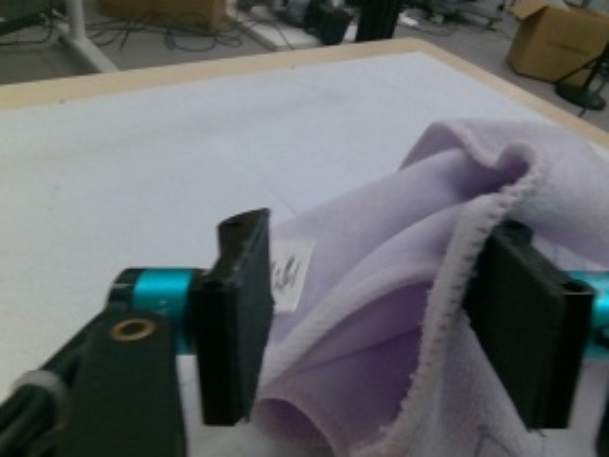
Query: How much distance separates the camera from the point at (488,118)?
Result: 44 centimetres
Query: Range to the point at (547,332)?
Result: 7 centimetres
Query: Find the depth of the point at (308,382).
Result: 12 centimetres
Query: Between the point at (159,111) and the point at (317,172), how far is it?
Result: 12 centimetres
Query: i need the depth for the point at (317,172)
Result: 31 centimetres
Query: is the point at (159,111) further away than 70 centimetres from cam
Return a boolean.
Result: false
